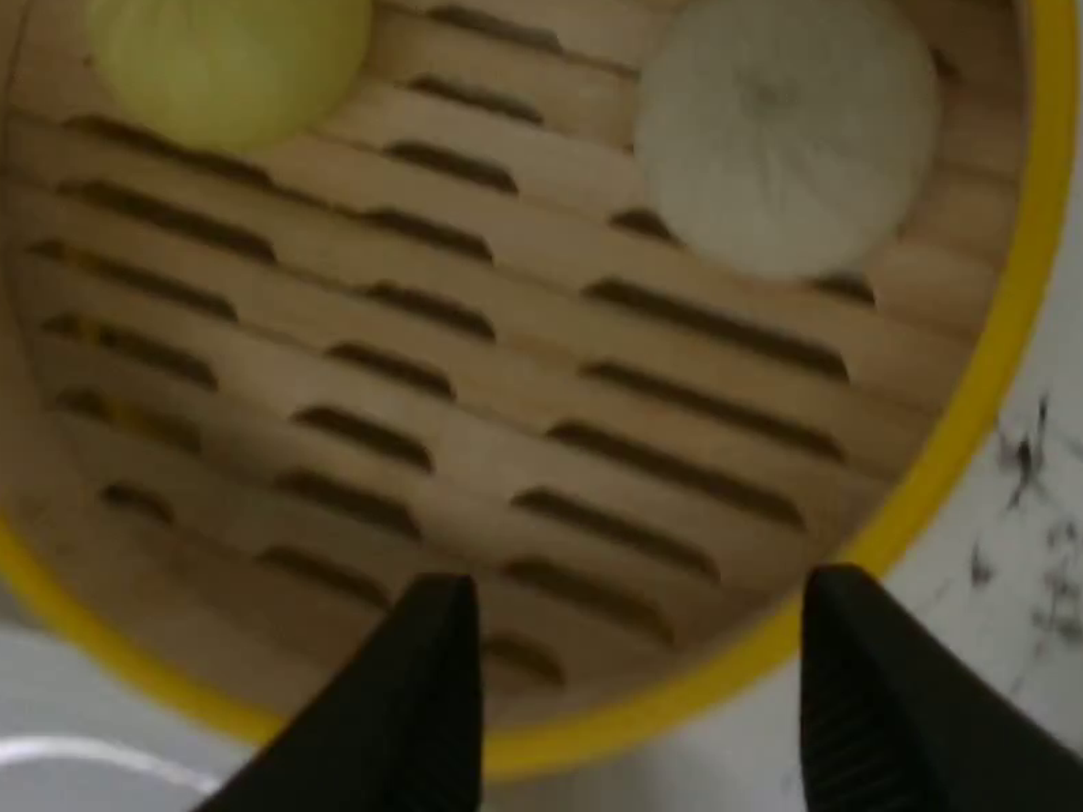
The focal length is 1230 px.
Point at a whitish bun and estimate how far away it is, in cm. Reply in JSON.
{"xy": [788, 121], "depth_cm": 22.4}
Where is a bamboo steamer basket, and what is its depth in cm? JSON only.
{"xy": [1027, 241], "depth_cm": 20.0}
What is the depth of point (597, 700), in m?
0.220
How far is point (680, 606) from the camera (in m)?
0.238
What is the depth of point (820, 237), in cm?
22.4
